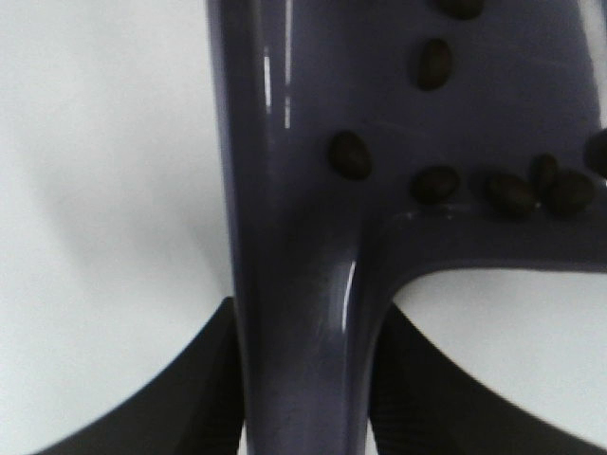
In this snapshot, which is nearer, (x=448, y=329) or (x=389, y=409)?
(x=389, y=409)

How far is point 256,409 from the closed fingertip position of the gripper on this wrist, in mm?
26

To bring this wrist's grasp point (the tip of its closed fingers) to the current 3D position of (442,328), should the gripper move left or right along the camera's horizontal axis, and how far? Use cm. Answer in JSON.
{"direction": "right", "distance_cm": 3.5}

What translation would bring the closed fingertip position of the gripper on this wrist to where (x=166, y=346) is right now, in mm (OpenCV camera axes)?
(-38, 7, 10)

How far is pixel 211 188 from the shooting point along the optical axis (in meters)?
0.109

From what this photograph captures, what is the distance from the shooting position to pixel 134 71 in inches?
3.88

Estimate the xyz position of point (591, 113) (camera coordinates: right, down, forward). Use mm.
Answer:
(60, -19, 98)

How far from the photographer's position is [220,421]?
0.085 m

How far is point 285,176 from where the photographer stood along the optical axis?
0.107 metres

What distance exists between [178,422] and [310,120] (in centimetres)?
6.3

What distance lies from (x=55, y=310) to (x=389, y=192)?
0.097 m

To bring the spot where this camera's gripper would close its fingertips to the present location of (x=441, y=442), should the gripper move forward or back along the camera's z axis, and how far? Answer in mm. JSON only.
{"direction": "back", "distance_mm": 59}

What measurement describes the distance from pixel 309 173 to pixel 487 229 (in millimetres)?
42

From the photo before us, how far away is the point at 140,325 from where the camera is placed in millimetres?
129

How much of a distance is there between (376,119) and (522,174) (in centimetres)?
3.5

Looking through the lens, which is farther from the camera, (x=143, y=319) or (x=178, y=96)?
(x=143, y=319)

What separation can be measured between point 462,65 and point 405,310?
0.058 m

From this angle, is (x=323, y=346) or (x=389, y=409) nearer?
(x=389, y=409)

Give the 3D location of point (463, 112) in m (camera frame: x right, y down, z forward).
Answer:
(0.034, -0.020, 0.099)

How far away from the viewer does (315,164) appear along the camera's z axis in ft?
0.345

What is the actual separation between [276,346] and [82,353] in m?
0.059

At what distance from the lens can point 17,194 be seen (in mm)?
115

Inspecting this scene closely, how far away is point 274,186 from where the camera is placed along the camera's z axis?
0.354 feet

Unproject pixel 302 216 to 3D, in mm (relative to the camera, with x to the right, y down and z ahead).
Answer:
(0, 2, 110)

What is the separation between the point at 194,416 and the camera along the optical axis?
0.226ft
